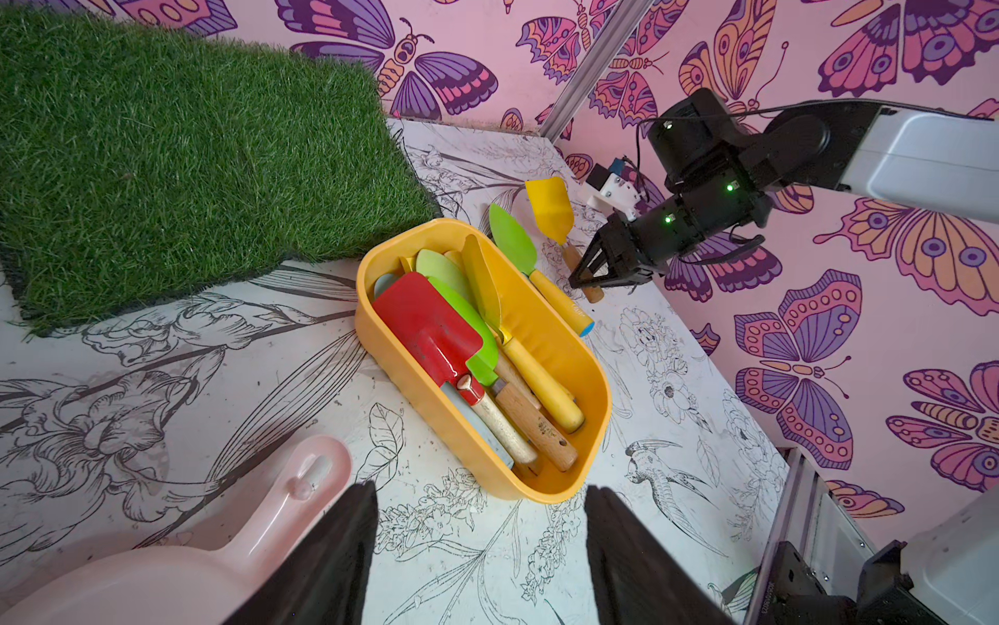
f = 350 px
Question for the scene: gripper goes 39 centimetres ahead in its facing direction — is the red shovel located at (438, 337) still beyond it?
no
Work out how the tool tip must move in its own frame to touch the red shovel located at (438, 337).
left: 3.7 centimetres, down: 6.4 centimetres, forward: 18.6 centimetres
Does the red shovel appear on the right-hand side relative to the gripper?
no
